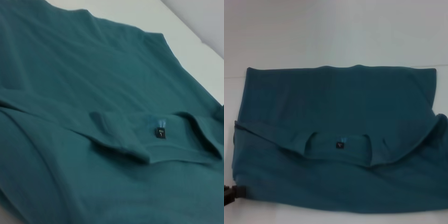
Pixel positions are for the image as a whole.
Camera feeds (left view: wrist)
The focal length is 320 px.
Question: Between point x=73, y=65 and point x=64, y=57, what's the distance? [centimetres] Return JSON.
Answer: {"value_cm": 1.5}

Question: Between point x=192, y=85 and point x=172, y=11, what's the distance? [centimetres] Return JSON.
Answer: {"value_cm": 52.5}

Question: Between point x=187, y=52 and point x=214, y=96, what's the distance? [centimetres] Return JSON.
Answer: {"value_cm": 16.5}

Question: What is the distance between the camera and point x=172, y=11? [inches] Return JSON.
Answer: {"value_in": 39.4}

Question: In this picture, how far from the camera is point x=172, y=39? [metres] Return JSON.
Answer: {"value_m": 0.772}

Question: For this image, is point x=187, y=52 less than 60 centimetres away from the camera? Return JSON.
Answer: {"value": false}

